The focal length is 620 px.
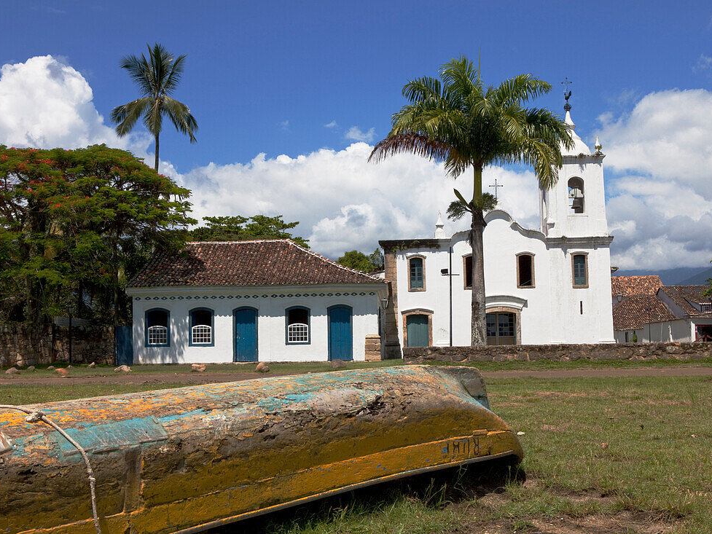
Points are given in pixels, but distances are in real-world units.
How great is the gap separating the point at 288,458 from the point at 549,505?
1724 millimetres

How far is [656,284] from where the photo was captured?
4895cm

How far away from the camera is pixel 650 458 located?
496 centimetres

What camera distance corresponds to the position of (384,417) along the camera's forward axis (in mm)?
3698

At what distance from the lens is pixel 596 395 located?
975 centimetres

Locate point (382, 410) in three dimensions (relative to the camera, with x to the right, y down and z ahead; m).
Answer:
(0.16, 0.87, 3.72)

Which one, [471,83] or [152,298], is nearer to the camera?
[471,83]

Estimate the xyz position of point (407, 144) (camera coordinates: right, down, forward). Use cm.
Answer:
(161, -381, 1914)

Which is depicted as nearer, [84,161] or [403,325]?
[84,161]

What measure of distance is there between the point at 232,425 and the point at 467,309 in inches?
1080

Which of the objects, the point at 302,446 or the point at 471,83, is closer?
the point at 302,446

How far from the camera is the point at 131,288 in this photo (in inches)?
958

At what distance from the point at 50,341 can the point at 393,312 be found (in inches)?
592

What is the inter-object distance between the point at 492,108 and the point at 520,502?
52.5 feet

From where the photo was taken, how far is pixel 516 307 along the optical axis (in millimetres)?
29866

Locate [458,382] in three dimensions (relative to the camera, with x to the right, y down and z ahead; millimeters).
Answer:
(780, 873, 4656)

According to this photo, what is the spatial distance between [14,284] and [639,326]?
128ft

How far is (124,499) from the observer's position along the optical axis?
2813mm

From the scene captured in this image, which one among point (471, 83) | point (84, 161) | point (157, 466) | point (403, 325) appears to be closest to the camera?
point (157, 466)

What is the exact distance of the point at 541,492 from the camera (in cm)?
414

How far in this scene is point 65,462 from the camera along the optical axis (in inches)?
107

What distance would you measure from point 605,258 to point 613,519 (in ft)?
92.5

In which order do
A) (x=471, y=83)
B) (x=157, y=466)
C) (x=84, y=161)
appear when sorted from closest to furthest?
(x=157, y=466) < (x=471, y=83) < (x=84, y=161)
